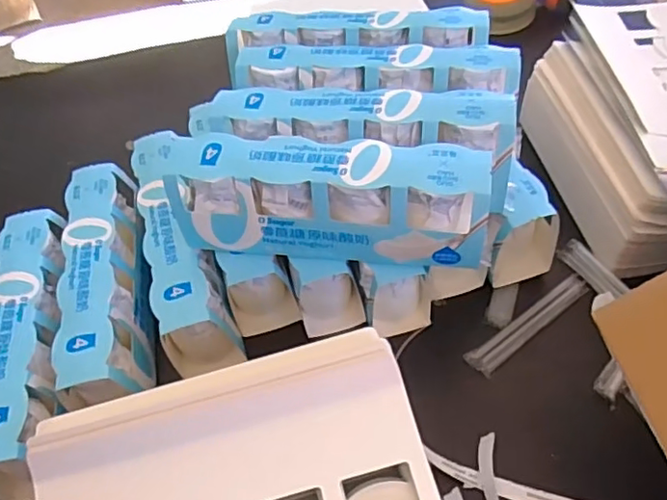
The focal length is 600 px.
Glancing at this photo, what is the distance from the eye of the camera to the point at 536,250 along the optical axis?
61.4cm

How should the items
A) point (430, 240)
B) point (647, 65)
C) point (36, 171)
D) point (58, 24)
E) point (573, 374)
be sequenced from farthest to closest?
point (58, 24) > point (36, 171) > point (647, 65) > point (573, 374) > point (430, 240)

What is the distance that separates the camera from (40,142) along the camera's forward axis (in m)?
0.849

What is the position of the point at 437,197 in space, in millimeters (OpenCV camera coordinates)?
(81, -41, 465)

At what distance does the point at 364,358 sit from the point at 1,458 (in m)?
0.301

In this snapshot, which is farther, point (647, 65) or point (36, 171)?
point (36, 171)

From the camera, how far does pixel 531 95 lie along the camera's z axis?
0.731m

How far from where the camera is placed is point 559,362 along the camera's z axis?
567mm

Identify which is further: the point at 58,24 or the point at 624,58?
the point at 58,24

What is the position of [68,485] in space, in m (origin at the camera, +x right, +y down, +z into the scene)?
(-0.185, 0.164, 0.415)

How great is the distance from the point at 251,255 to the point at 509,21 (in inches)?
23.39

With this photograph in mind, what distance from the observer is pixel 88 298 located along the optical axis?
0.541 metres

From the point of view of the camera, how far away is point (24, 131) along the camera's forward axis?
85.5cm

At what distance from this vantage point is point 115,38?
7.541ft

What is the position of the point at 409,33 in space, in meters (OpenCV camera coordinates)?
(0.076, -0.218, 0.599)

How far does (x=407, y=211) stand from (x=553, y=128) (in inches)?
12.05

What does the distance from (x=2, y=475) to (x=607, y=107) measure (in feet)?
2.193

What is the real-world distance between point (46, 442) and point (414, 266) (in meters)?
0.325

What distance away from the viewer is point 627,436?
0.515 meters

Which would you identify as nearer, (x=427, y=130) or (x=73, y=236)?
(x=427, y=130)

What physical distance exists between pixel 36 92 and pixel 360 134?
0.597 metres

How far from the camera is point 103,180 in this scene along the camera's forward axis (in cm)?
63.4

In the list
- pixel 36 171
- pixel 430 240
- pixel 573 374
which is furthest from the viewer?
pixel 36 171
